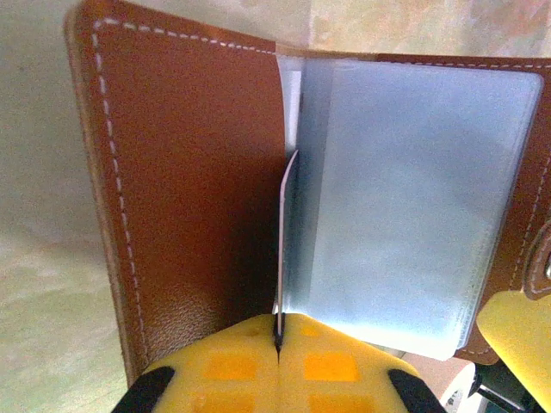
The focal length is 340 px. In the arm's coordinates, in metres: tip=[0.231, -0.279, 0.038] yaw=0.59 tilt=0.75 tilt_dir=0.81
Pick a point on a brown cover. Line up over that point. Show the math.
Brown cover: at (189, 198)
Where the gripper would land: (241, 284)
Error right in the picture ≈ -0.017 m
Error up in the picture ≈ 0.034 m
Picture right, in the arm's axes = (cos(yaw), sin(yaw)) = (cos(0.59), sin(0.59)) = (0.831, 0.556)
Picture up, in the arm's axes = (-sin(yaw), cos(yaw)) = (-0.556, 0.831)
Move = error right × picture right + error up × picture up = -0.017 × (0.831, 0.556) + 0.034 × (-0.556, 0.831) = (-0.033, 0.019) m
New position = tip + move = (0.231, -0.279) + (-0.033, 0.019) = (0.198, -0.260) m
Distance to move = √((-0.033)² + 0.019²) = 0.038 m
Lined up already (within 0.02 m)? 0.038 ≥ 0.02, so no
